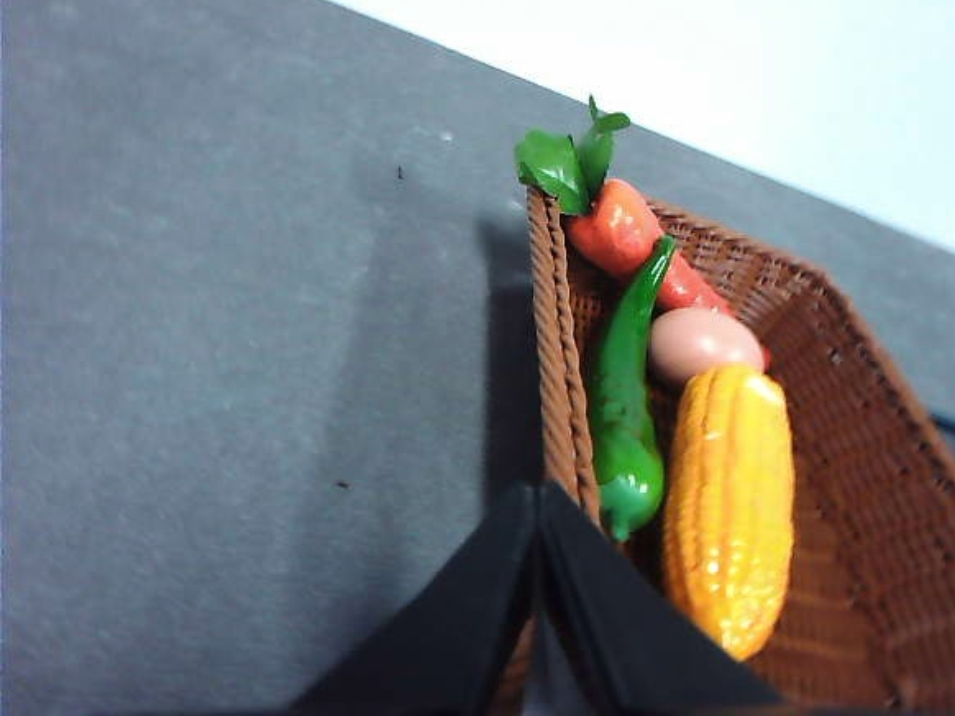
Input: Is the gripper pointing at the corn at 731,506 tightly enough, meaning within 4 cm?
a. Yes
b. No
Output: b
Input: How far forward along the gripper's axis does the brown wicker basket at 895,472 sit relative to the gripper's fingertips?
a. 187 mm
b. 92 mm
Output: a
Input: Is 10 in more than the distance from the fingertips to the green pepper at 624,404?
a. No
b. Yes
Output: b
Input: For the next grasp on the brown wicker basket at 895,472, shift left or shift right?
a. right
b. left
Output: a
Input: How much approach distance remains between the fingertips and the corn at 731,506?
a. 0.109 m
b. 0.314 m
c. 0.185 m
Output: a
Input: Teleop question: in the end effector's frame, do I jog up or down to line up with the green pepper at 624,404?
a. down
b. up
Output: a
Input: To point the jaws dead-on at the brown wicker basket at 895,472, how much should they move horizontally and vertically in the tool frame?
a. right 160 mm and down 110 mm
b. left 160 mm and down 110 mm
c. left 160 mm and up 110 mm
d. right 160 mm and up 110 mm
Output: a
